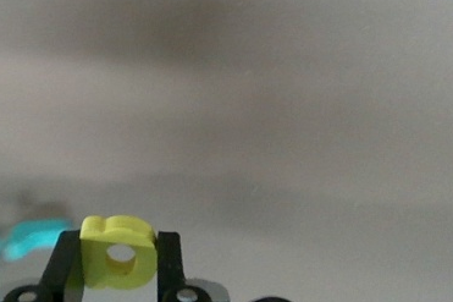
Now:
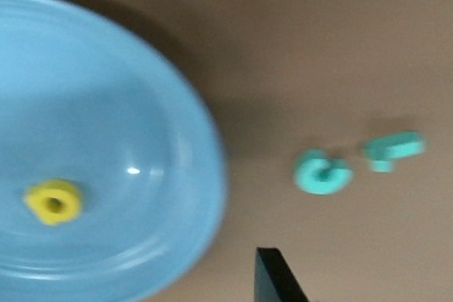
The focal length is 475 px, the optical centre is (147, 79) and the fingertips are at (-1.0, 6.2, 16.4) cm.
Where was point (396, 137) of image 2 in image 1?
[40, 223]
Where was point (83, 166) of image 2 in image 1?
out of view
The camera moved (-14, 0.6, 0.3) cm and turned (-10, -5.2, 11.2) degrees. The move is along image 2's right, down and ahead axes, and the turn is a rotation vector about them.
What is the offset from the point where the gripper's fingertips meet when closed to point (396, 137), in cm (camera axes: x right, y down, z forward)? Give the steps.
In image 1: (40, 223)
Lens distortion: small
Without the rotation = (40, 223) rotated by (10, 5.2, -11.2) degrees = (108, 148)
Disparity in x = 108 - 396 = -288 px
Pixels from centre = 108 - 147 = -39 px
Depth = (focal length * move right - pixels from centre * move ahead) / disparity = (475 * (-14) - (-39) * 0.3) / (-288) = (-6650 - (-11.7)) / (-288) = -6638.3 / (-288) = 23.0 cm
Right of the camera = (x - centre x) * depth / focal length = (396 - 147) * 23.0 / 475 = 12.1 cm
Down from the camera = (y - centre y) * depth / focal length = (137 - 79) * 23.0 / 475 = 2.8 cm
Offset = (right, down, depth) - fingertips = (12.1, 2.8, 23.0) - (-1.0, 6.2, 16.4) = (13.1, -3.4, 6.6) cm
Between the fingers? no
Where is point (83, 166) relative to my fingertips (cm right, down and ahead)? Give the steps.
In image 1: out of view, so can't triangulate
Depth: about 24.2 cm
Right of the camera = (x - centre x) * depth / focal length = (83 - 147) * 24.2 / 475 = -3.3 cm
Down from the camera = (y - centre y) * depth / focal length = (166 - 79) * 24.2 / 475 = 4.4 cm
Offset = (right, down, depth) - fingertips = (-3.3, 4.4, 24.2) - (-1.0, 6.2, 16.4) = (-2.3, -1.8, 7.8) cm
Between the fingers? no
